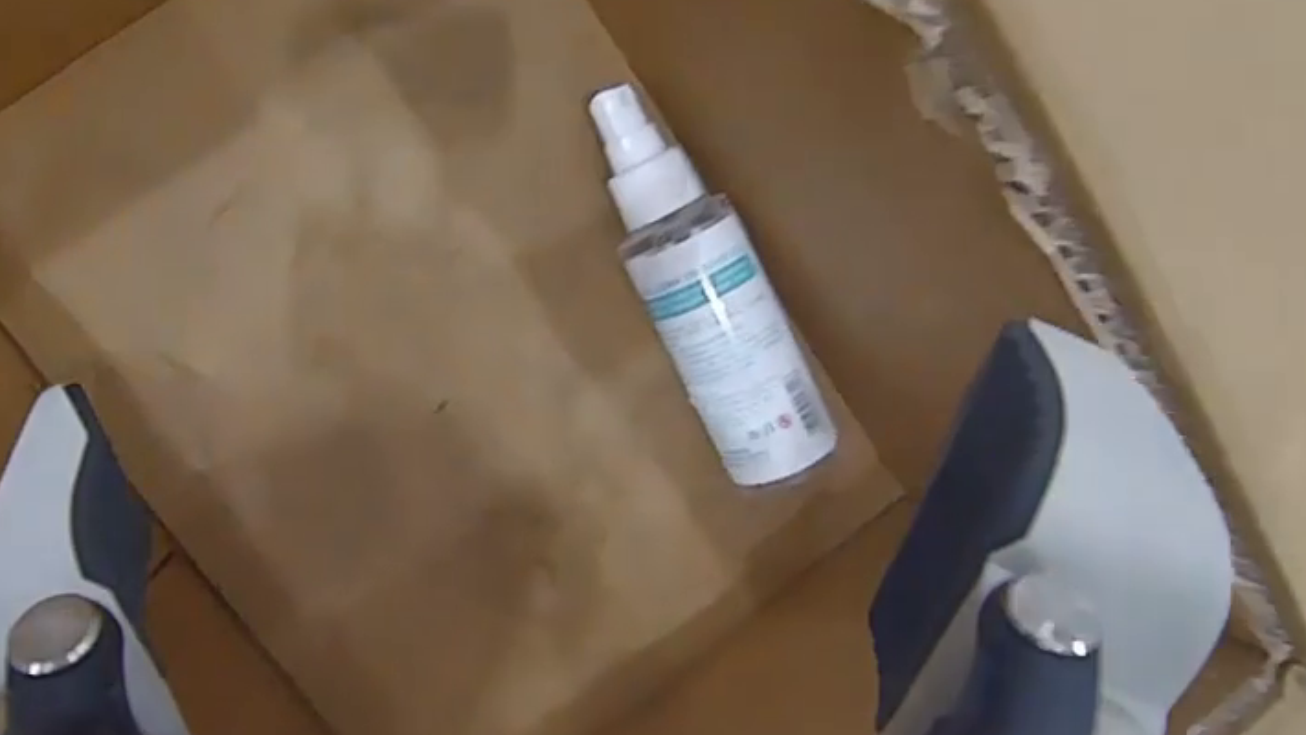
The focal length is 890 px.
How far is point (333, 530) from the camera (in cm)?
29.6
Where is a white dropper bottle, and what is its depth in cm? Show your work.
Location: (693, 265)
Opposite edges: (609, 89), (793, 475)
Size in the image = sqrt((793 - 609)^2 + (475 - 89)^2) = 428 px
Real size ≈ 13.5 cm
Depth = focal length * real size / size in the image = 890 * 13.5 / 428 = 28.1 cm
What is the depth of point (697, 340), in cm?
27.5
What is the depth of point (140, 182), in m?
0.28
